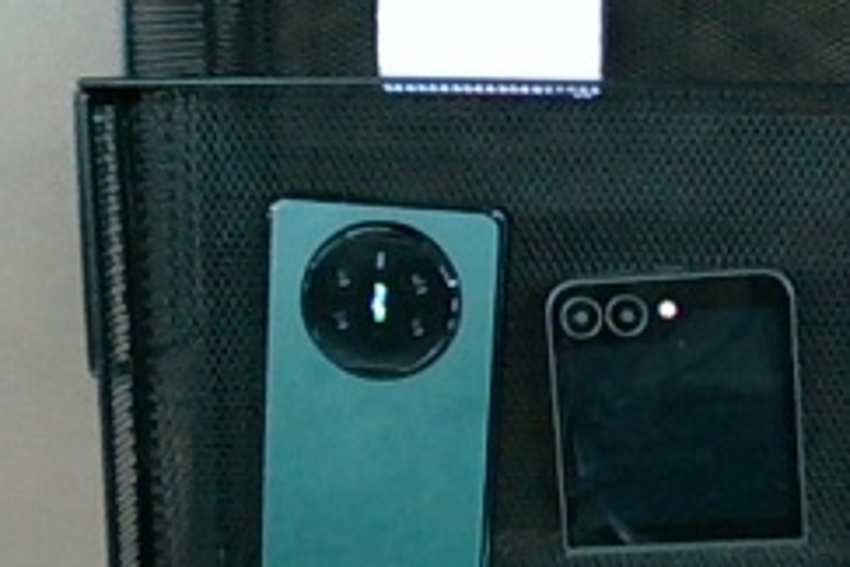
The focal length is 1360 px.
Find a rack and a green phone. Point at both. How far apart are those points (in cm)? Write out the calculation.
Rack: at (533, 99), depth: about 40.1 cm
Green phone: at (376, 449), depth: about 40.4 cm
Gap in the image plane: about 11.4 cm
Depth gap = 40.4 - 40.1 = 0.3 cm
Distance = sqrt(gap in the image plane^2 + depth gap^2) = sqrt(11.4^2 + 0.3^2) = 11.4 cm
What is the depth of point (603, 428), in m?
0.399
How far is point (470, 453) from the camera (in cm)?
40.2
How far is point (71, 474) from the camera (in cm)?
55.8
